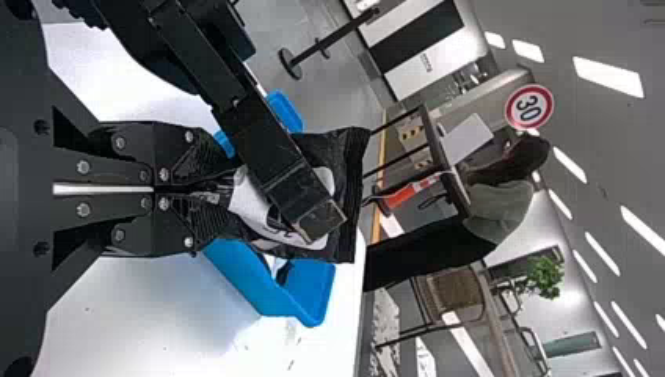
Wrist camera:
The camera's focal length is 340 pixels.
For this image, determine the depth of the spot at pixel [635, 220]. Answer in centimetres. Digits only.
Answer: 392.0
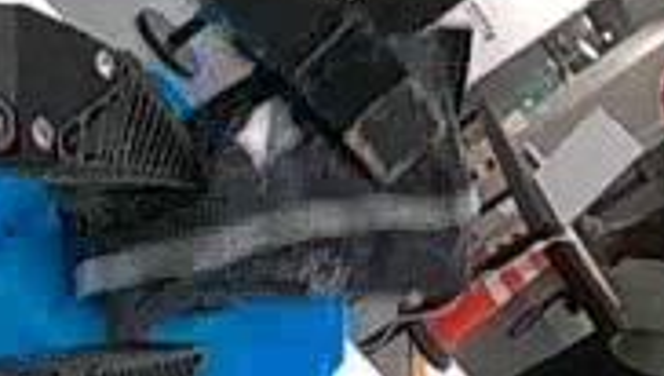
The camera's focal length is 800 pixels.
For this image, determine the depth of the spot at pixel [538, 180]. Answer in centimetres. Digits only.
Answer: 178.8
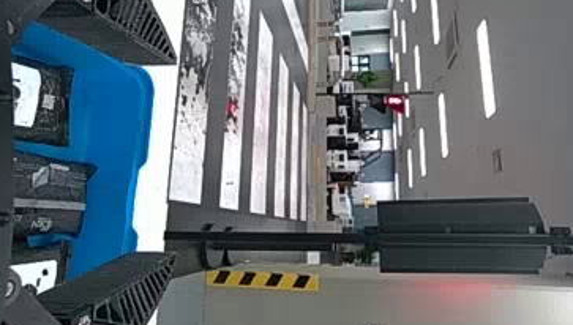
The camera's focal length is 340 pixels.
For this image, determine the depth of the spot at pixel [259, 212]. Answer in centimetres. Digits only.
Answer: 365.5
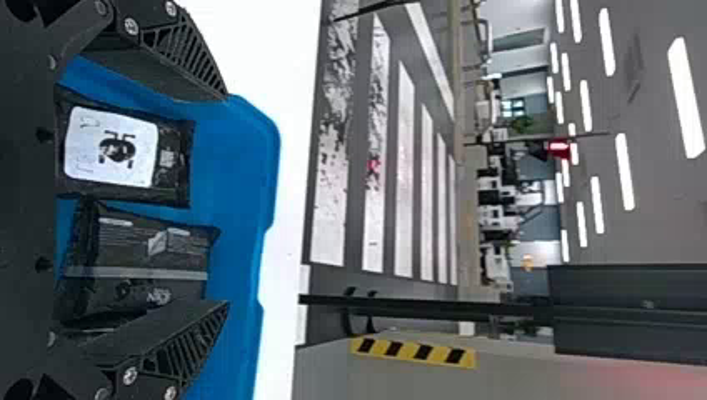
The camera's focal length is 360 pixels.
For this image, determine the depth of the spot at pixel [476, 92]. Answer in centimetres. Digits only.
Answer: 640.6
